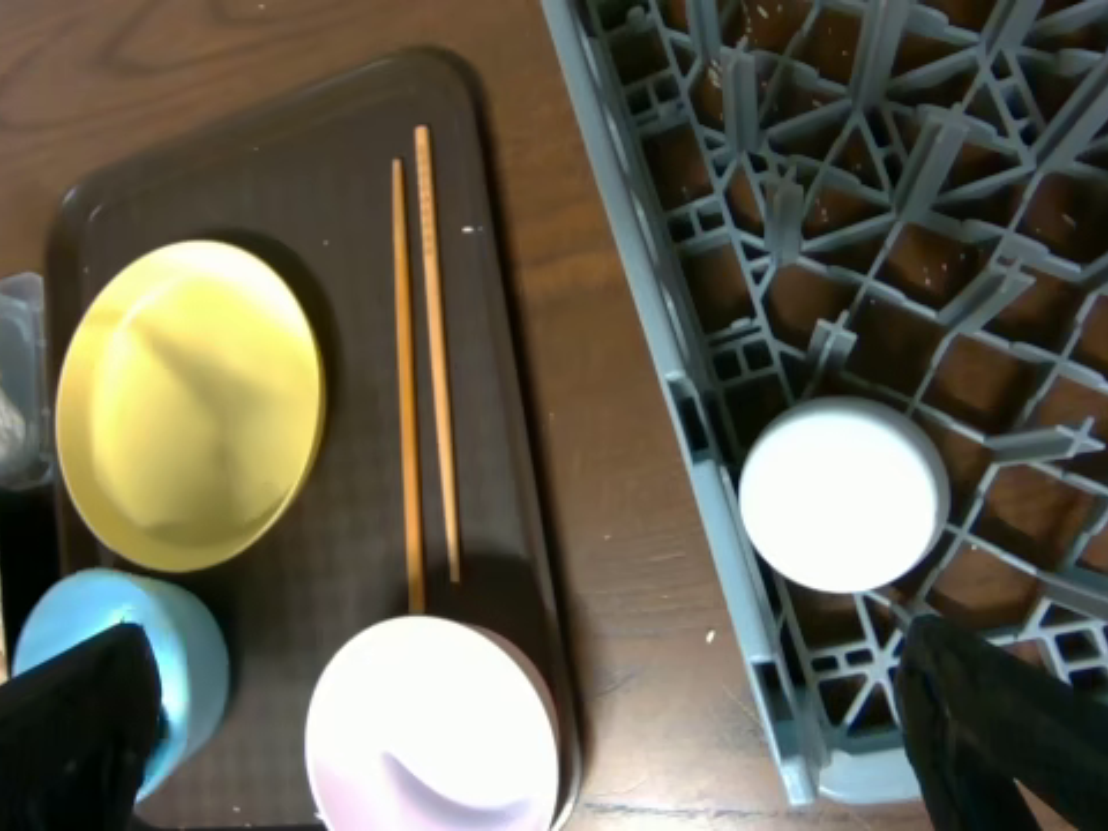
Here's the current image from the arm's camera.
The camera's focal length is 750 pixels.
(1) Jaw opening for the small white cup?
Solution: 5.9 cm
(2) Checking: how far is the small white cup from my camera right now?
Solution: 22.5 cm
